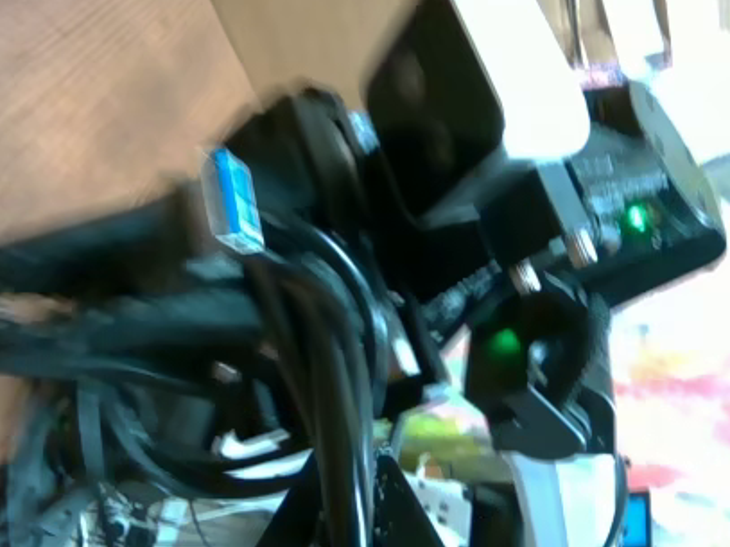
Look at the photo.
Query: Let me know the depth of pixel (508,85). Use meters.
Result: Pixel (508,85) sits about 0.115 meters away.
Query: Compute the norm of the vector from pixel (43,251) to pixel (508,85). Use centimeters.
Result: Close to 9.9 centimeters.
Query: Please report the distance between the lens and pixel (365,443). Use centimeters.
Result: 8.0 centimeters from the camera.
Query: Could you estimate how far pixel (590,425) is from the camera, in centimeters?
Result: Close to 26.4 centimeters.
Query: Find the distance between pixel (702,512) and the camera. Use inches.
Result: That's 61.3 inches.
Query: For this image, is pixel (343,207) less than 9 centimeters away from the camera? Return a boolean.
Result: False
